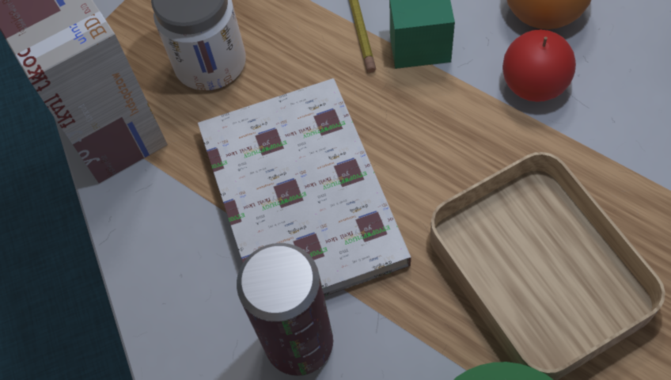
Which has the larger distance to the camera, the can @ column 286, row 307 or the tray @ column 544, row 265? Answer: the tray
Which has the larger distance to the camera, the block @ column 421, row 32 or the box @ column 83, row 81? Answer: the block
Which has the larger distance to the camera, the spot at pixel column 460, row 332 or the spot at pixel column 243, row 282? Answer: the spot at pixel column 460, row 332
